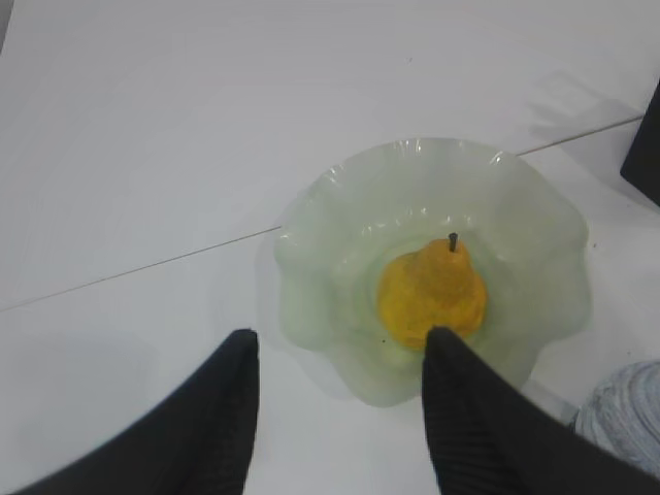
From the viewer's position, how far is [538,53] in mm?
539

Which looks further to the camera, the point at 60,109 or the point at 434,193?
the point at 60,109

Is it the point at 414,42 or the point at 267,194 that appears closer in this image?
the point at 267,194

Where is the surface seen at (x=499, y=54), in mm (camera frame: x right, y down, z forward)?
(182, -190, 549)

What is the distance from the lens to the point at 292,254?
389 millimetres

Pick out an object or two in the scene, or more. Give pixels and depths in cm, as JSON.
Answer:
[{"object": "plate", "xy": [321, 257], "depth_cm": 40.8}, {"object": "pear", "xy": [431, 295], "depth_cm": 32.6}]

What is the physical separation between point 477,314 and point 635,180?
0.196 metres

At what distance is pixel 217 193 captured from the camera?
0.508 metres

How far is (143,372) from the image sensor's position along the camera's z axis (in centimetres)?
40.7

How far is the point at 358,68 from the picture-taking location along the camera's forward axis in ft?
1.903

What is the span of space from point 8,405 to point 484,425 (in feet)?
1.480

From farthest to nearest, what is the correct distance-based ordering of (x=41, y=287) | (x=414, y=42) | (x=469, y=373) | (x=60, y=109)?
(x=60, y=109) > (x=414, y=42) > (x=41, y=287) > (x=469, y=373)

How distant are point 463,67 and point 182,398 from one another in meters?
0.532

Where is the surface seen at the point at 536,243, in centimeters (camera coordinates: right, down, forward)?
(15.2, 0.9, 37.5)

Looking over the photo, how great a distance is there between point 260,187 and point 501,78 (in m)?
0.272

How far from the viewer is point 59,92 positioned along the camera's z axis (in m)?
0.661

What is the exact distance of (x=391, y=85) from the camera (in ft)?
1.817

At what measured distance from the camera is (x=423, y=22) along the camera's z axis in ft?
1.989
